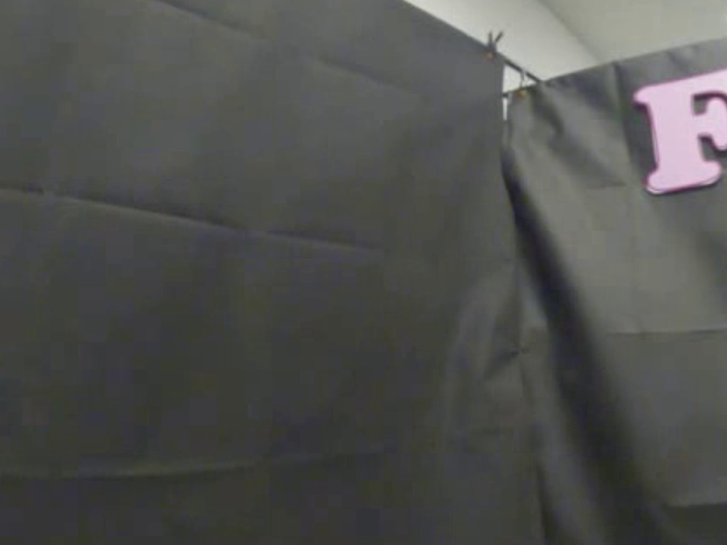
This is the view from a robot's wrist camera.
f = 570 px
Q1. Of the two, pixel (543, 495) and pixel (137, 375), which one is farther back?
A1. Looks like pixel (543, 495).

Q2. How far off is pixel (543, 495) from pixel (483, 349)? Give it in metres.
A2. roughly 0.403 metres

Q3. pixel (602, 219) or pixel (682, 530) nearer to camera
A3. Pixel (682, 530).

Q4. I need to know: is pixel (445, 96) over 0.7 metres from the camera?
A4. yes

